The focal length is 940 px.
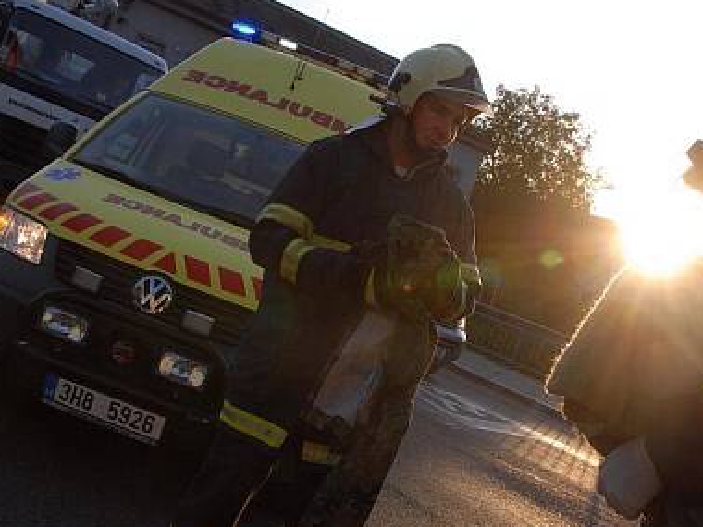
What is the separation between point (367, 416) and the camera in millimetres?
3062

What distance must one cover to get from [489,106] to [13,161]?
29.1ft

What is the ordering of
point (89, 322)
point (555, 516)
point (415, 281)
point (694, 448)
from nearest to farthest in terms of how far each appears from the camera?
point (694, 448) < point (415, 281) < point (89, 322) < point (555, 516)

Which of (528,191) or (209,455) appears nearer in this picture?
(209,455)

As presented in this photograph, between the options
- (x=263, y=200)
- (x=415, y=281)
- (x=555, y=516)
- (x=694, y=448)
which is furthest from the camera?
(x=555, y=516)

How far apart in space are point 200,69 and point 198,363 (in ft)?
8.27

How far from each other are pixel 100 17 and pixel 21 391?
39.2 ft

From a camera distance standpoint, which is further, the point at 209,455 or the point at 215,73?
the point at 215,73

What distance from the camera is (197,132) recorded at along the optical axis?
18.7 feet

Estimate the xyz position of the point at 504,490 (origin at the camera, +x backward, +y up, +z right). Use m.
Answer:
(-7.42, -1.80, 1.21)

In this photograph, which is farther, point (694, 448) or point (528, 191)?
point (528, 191)

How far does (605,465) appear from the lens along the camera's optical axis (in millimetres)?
2063

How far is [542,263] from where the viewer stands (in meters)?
43.9

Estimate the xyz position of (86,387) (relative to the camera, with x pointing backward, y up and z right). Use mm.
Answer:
(-4332, -567, -1213)

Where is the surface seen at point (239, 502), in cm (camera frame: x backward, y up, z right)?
(-293, -74, -35)

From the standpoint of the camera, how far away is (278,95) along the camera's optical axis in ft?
19.6

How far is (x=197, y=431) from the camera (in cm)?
430

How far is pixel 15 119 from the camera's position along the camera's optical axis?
1101 centimetres

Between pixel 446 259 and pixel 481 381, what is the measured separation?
537 inches

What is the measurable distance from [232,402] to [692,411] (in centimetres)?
160

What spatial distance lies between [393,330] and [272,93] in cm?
325

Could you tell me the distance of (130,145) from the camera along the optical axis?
5.54m

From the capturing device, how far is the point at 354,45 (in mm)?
41009
